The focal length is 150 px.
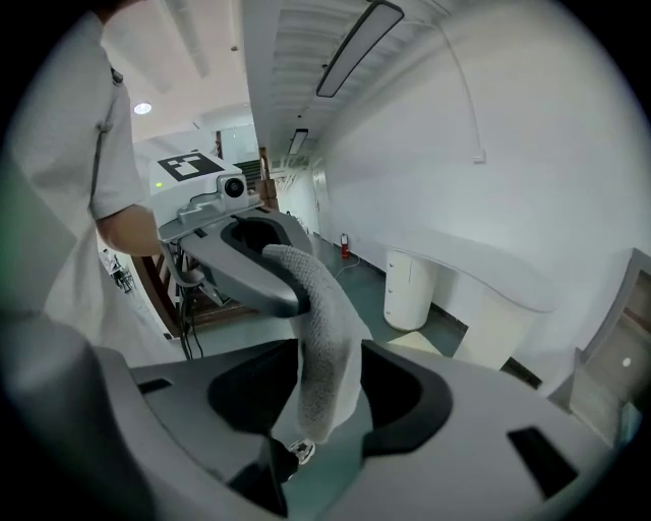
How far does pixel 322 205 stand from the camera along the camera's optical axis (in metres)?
3.79

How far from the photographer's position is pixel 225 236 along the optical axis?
0.10 meters

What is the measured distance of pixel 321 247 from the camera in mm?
3687

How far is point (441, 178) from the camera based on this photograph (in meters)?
0.94

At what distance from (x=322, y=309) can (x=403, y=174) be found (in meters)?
1.70

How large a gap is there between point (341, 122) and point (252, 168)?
2065 mm

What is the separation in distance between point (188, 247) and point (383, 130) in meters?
2.01

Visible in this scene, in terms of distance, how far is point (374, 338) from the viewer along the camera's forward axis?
1.18 meters

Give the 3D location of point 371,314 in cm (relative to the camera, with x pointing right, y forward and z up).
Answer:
(42.9, 144.8, -48.3)

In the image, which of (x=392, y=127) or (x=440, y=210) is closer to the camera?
(x=440, y=210)

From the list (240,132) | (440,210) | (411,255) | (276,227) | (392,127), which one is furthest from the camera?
(240,132)

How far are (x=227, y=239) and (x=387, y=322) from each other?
1.46 m

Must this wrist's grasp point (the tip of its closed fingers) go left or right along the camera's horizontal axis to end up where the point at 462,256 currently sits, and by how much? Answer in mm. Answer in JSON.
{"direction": "right", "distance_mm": 667}

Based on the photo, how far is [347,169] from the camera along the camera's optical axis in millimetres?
2256

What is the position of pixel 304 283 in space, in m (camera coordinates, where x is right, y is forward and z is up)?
(-0.013, 0.083, -0.010)

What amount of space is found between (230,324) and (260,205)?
1.79m

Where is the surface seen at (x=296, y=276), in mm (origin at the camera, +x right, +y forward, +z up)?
(-18, 84, -6)

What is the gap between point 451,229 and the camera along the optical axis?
100.6 cm

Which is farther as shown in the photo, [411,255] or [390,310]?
[390,310]

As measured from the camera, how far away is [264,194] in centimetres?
120.4

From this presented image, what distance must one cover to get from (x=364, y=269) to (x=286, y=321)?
56.37 inches

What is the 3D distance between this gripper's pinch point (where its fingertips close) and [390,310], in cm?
130.0

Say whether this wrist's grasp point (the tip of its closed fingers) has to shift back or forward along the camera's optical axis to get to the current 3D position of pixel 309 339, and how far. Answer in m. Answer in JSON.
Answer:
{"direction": "back", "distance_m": 0.022}

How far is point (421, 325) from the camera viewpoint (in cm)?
115.6

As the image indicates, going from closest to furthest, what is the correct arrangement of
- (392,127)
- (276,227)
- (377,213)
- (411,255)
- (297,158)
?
(276,227)
(411,255)
(392,127)
(377,213)
(297,158)

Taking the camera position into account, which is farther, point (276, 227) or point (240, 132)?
point (240, 132)

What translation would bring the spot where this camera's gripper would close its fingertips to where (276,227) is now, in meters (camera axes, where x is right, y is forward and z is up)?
(-0.035, 0.014, 0.084)
